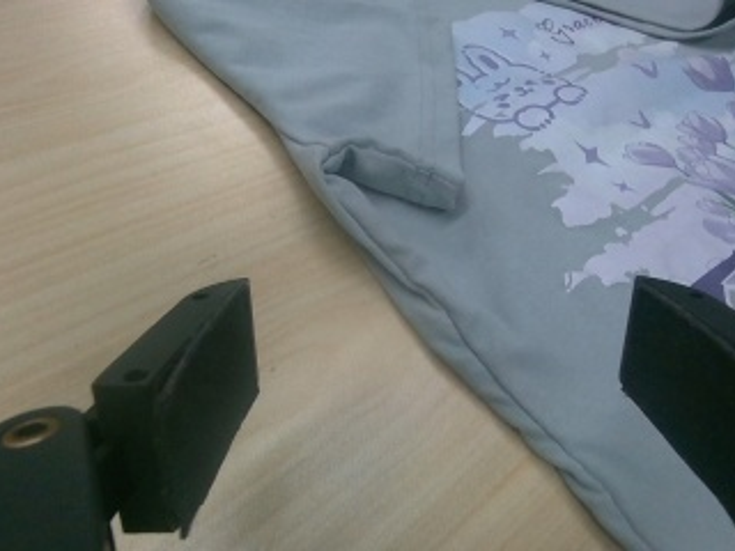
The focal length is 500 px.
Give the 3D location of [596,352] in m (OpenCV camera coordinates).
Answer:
(0.074, 0.025, 0.157)

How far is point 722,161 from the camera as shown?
0.223 metres

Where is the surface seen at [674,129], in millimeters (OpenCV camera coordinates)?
(151, -72, 238)

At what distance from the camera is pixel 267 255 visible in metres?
0.171

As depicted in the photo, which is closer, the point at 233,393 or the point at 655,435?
the point at 233,393

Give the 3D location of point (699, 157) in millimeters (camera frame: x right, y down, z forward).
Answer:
(156, -56, 226)

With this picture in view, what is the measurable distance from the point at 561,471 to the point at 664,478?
0.029 meters

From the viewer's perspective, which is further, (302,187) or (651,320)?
(302,187)

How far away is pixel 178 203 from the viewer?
0.181 metres

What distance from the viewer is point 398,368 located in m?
0.151

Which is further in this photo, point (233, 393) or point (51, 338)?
point (51, 338)

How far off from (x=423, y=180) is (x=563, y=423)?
9.4cm

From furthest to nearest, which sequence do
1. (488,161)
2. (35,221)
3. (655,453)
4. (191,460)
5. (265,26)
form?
(265,26) > (488,161) > (35,221) > (655,453) > (191,460)

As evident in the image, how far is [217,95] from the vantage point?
0.220 meters

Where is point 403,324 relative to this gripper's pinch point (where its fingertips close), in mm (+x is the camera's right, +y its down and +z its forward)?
(-3, 8, 47)

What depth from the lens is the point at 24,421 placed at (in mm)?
65

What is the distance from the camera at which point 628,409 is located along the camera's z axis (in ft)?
0.479

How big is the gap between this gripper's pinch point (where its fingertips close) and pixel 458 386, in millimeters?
46

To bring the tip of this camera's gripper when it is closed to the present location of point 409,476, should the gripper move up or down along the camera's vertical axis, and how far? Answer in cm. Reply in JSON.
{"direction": "down", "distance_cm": 4.6}

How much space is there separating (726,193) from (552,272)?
0.103m

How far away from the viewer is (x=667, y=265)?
18.3 cm

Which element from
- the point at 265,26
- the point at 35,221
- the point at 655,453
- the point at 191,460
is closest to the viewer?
the point at 191,460

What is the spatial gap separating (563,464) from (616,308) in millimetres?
63

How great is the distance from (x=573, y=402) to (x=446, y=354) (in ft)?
0.130

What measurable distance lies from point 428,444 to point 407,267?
0.054 m

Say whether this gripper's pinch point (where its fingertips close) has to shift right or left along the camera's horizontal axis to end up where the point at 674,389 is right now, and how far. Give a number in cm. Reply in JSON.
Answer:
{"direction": "right", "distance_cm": 3.6}

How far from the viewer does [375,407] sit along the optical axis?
0.469 ft
